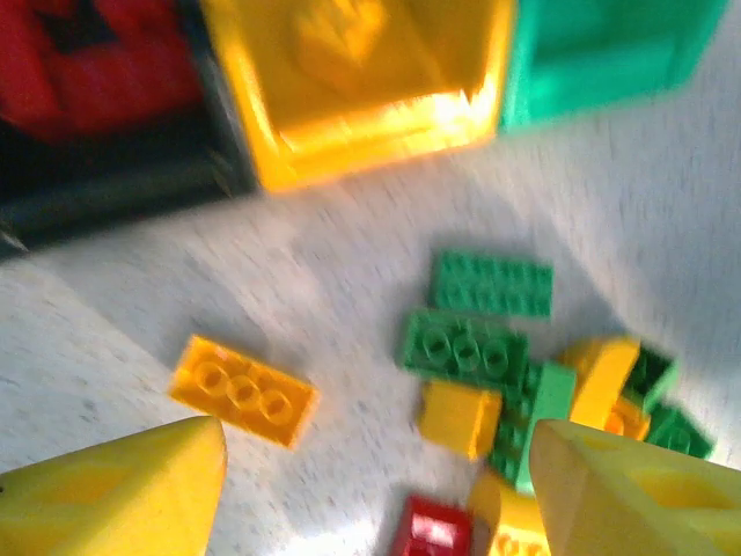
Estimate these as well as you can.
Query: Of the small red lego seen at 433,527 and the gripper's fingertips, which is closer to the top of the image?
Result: the gripper's fingertips
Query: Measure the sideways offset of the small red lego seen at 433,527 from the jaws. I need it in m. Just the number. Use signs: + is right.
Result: 0.029
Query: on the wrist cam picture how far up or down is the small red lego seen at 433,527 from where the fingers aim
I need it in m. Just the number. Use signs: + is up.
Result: -0.140
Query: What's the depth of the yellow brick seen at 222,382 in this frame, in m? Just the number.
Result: 0.211
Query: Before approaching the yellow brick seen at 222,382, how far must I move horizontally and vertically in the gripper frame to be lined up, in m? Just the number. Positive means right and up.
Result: [-0.072, -0.067]
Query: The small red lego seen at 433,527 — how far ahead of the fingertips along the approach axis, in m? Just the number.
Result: 0.075
